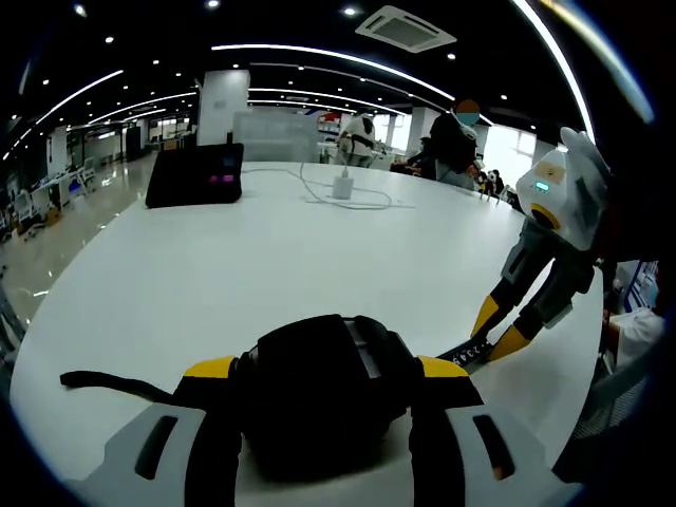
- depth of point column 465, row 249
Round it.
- 0.39 metres
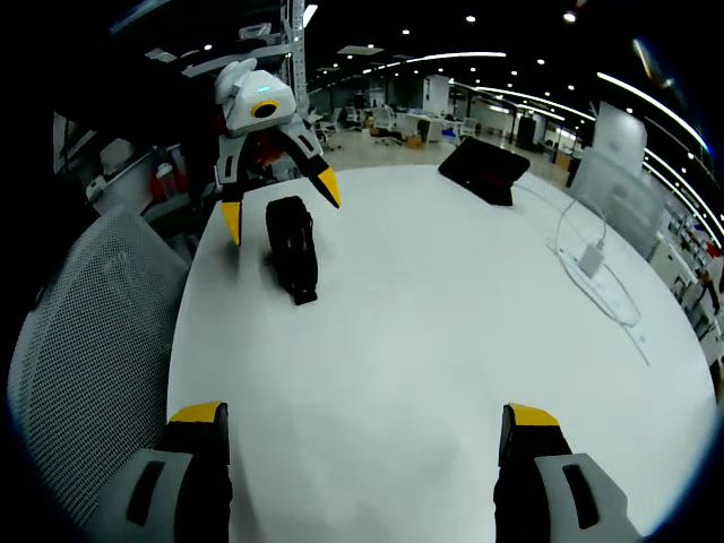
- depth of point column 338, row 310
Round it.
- 0.23 metres
